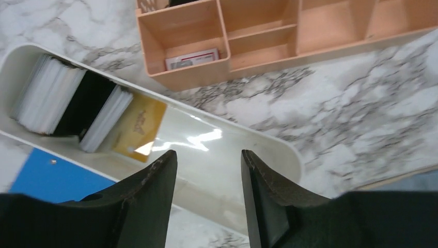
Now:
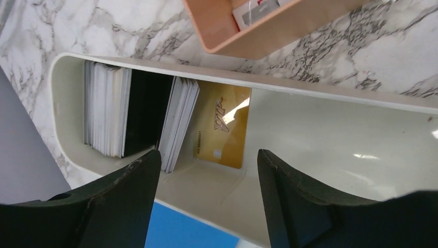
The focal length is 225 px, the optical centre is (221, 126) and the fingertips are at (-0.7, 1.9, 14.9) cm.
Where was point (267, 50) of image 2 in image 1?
[181, 88]
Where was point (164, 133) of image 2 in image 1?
[95, 122]
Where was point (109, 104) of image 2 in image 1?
[54, 91]
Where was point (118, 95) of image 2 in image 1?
[65, 87]
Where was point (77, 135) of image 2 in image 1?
[5, 109]
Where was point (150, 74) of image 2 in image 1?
[98, 78]
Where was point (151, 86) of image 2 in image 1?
[95, 87]
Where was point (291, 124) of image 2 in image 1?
[186, 136]
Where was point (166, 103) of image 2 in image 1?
[103, 101]
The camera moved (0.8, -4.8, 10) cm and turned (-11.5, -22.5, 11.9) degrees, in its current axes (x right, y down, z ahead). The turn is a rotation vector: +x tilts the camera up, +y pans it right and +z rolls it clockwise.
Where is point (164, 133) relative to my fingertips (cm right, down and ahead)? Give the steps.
In image 1: (95, 122)
Lens distortion: small
Without the rotation = (95, 122) rotated by (11.5, 22.5, -11.9) degrees = (190, 94)
Parallax in y = 94 - 133 = -39 px
Pixels from centre = 94 - 126 = -32 px
Depth = (focal length * move down - pixels from centre * move ahead) / parallax = (225 * (-4.8) - (-32) * 10) / (-39) = (-1080 - (-320)) / (-39) = -760 / (-39) = 19.5 cm
Right of the camera = (x - centre x) * depth / focal length = (164 - 221) * 19.5 / 225 = -4.9 cm
Down from the camera = (y - centre y) * depth / focal length = (133 - 126) * 19.5 / 225 = 0.6 cm
Offset = (right, down, depth) - fingertips = (-4.9, 0.6, 19.5) - (-0.7, 1.9, 14.9) = (-4.2, -1.3, 4.6) cm
Between the fingers? no
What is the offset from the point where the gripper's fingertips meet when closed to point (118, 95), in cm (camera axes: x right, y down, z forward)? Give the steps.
In image 1: (65, 87)
Lens distortion: small
Without the rotation = (65, 87) rotated by (11.5, 22.5, -11.9) degrees = (160, 70)
Parallax in x = 160 - 118 = 42 px
Pixels from centre = 160 - 221 = -61 px
Depth = (focal length * move right - pixels from centre * move ahead) / parallax = (225 * 0.8 - (-61) * 10) / 42 = (180 - (-610)) / 42 = 790 / 42 = 18.8 cm
Right of the camera = (x - centre x) * depth / focal length = (118 - 221) * 18.8 / 225 = -8.6 cm
Down from the camera = (y - centre y) * depth / focal length = (95 - 126) * 18.8 / 225 = -2.6 cm
Offset = (right, down, depth) - fingertips = (-8.6, -2.6, 18.8) - (-0.7, 1.9, 14.9) = (-7.9, -4.5, 3.9) cm
Between the fingers? no
